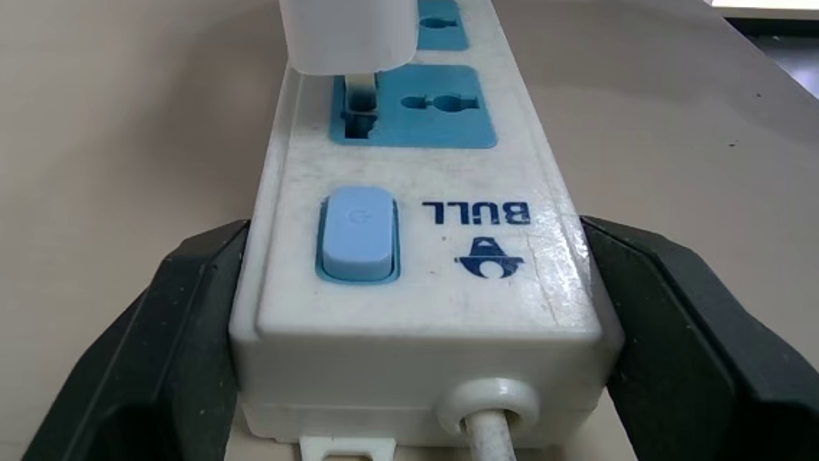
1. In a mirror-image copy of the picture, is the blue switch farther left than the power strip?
no
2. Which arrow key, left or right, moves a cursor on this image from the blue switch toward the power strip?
right
